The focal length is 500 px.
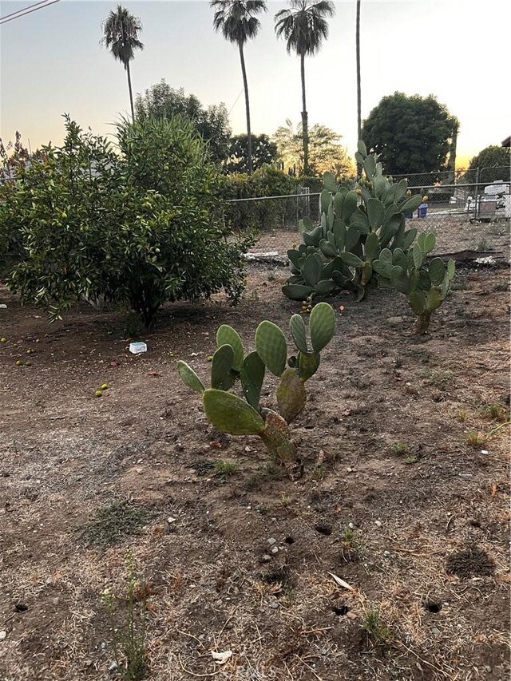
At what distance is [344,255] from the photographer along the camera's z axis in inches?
232

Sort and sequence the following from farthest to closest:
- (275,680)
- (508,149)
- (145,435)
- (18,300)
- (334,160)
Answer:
1. (334,160)
2. (508,149)
3. (18,300)
4. (145,435)
5. (275,680)

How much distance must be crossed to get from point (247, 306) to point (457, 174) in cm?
1796

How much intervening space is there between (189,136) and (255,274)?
336 centimetres

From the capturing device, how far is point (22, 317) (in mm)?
6523

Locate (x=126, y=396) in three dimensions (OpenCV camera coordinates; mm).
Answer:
(-990, 429, 3805)

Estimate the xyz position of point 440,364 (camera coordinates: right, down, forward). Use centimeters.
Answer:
(150, 19, 401)

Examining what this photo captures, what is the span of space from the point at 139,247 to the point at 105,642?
343 centimetres

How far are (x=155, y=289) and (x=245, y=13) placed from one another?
113 ft

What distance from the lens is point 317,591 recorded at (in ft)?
6.02

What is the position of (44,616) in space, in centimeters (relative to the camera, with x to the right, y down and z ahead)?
(-76, 100, 179)

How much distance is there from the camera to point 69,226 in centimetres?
461

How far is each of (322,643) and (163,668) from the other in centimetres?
52

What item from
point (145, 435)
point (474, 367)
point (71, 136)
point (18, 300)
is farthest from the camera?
point (18, 300)

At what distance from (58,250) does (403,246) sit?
12.5 feet

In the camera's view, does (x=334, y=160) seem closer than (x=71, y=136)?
No

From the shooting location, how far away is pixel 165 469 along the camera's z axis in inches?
106

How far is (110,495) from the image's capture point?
98.0 inches

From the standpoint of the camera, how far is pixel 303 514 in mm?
2232

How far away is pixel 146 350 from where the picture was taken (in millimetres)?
4867

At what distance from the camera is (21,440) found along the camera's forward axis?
3176mm

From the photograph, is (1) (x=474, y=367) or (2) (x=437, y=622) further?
(1) (x=474, y=367)

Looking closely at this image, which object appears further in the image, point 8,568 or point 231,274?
point 231,274
